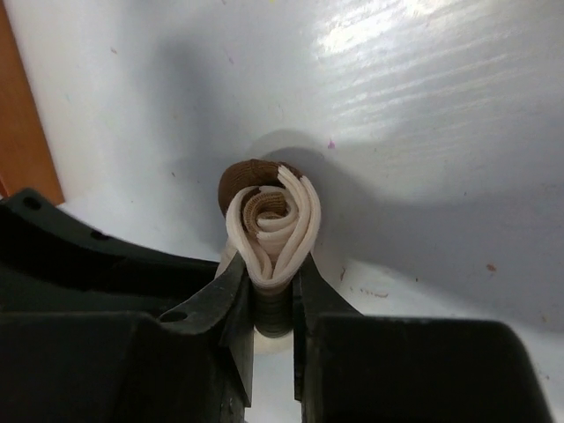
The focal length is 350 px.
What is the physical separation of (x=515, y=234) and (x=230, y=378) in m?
0.09

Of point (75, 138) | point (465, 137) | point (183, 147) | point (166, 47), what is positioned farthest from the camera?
point (75, 138)

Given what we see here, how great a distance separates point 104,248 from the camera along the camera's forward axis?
0.529 ft

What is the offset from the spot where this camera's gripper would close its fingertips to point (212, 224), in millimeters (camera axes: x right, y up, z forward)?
(-41, 10, 62)

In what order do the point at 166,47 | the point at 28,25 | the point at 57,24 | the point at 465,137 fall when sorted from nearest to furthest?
the point at 465,137 → the point at 166,47 → the point at 57,24 → the point at 28,25

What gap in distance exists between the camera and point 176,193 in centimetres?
22.4

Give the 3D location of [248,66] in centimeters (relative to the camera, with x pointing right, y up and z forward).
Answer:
(-1.6, 5.6, 13.5)

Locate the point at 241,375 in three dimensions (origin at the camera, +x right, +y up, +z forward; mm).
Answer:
(-12, -42, 86)

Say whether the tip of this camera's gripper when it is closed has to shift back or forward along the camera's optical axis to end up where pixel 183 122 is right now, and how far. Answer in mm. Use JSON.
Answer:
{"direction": "forward", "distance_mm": 32}

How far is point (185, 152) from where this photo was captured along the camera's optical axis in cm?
19.4

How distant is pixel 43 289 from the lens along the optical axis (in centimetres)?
13.3

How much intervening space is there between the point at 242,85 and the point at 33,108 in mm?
291

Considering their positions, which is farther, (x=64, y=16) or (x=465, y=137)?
(x=64, y=16)

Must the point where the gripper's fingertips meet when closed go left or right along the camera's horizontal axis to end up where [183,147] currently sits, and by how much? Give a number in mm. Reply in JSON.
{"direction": "left", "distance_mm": 53}

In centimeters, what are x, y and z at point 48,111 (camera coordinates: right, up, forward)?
(-21.8, 8.9, 31.0)

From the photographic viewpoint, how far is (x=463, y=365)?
0.03 metres

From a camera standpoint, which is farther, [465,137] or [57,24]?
[57,24]

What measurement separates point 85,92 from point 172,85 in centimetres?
11.1

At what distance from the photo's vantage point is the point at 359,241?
141 millimetres

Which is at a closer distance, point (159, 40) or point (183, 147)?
point (159, 40)

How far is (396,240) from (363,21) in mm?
74

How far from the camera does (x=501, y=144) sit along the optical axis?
9.2 cm

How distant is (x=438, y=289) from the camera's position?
0.417 feet

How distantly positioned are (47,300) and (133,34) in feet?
0.43

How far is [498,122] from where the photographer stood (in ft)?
0.29

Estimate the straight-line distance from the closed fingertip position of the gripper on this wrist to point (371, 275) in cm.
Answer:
4.1

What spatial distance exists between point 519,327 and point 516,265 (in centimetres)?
2.5
